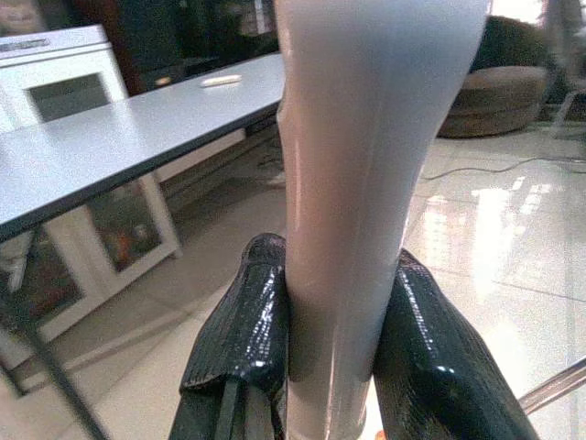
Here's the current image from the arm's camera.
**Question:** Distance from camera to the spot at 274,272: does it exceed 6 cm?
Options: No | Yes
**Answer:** Yes

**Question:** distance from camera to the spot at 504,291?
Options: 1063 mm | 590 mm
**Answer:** 1063 mm

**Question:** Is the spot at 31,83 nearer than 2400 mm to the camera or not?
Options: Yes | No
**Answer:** Yes

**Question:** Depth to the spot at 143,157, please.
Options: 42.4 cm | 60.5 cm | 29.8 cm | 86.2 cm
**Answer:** 60.5 cm

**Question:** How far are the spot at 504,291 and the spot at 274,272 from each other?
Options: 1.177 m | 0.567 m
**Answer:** 1.177 m

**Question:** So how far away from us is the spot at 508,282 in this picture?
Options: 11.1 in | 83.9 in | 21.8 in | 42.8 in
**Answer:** 42.8 in

